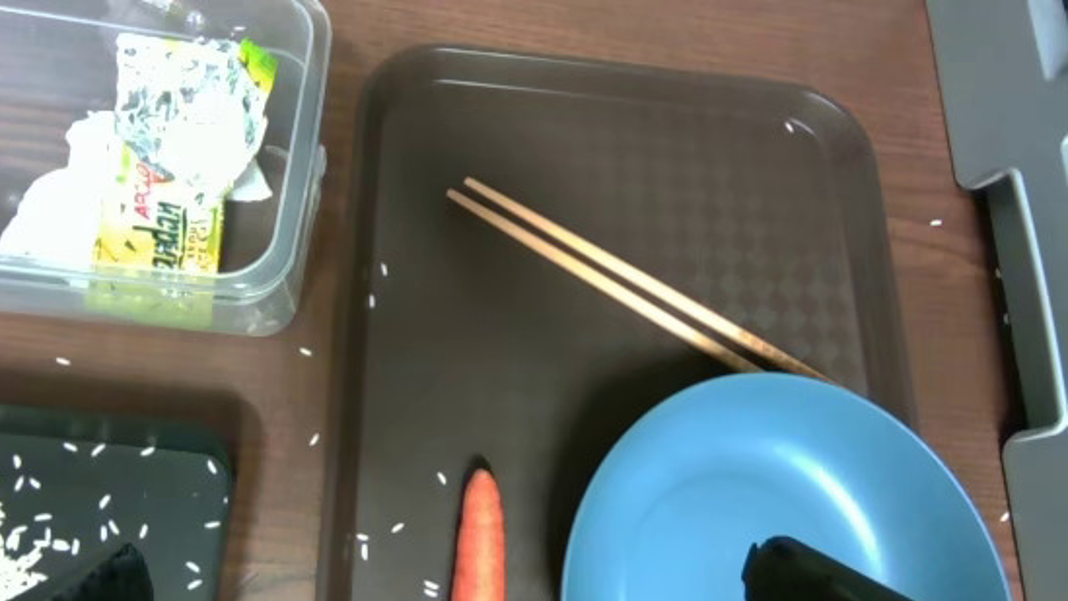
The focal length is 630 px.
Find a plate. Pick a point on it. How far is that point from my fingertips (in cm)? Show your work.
Where the fingertips would meet: pixel (443, 574), depth ≈ 9.5 cm
Plate: pixel (763, 458), depth ≈ 31.3 cm
Forward = object depth − fingertip depth = 31.3 − 9.5 = 21.8 cm
Right of the fingertips ≈ 15.7 cm
Down from the fingertips ≈ 1.9 cm
Total distance = √(forward² + right² + down²) = √(21.8² + 15.7² + 1.9²) = 26.9 cm
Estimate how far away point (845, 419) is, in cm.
29.3
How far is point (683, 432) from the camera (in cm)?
29.7
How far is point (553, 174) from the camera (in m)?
0.353
